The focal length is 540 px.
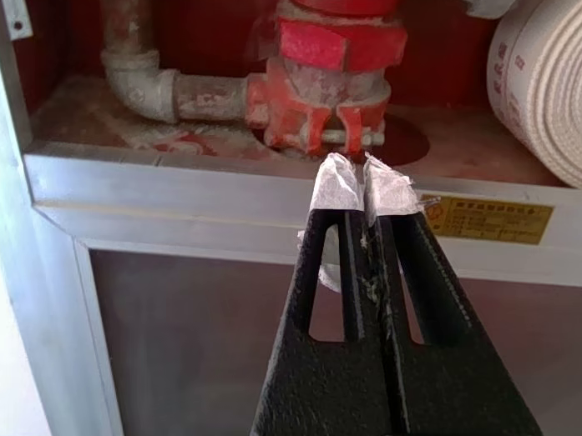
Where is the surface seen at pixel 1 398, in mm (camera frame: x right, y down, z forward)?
(-468, 293, 916)

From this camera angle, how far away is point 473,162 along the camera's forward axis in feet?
1.392

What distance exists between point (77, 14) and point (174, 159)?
0.643 feet

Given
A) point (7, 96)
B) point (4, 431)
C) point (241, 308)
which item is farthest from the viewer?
point (4, 431)

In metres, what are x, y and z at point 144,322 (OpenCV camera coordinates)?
(-0.119, 0.085, 0.457)

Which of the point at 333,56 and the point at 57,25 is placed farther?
the point at 57,25

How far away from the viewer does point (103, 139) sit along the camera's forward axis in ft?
1.369

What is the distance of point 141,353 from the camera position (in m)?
0.481

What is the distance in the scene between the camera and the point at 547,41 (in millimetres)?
344

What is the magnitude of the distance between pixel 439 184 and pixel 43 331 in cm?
34.5

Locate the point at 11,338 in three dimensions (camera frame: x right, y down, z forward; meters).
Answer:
(-0.408, 0.175, 0.825)

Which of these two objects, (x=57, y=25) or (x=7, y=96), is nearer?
(x=7, y=96)

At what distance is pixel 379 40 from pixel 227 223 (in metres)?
0.163

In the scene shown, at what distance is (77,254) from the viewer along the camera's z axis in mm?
412

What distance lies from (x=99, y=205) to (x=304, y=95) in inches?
6.41

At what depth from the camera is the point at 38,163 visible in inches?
14.66

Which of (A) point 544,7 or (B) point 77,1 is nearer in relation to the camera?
(A) point 544,7

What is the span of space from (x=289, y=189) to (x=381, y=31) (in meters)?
0.123

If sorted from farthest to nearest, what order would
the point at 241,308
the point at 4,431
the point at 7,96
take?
the point at 4,431
the point at 241,308
the point at 7,96

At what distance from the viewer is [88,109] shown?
458mm

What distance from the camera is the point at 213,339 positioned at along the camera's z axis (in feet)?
1.524

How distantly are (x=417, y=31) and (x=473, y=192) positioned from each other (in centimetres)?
17.1

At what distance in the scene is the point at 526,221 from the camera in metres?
0.378
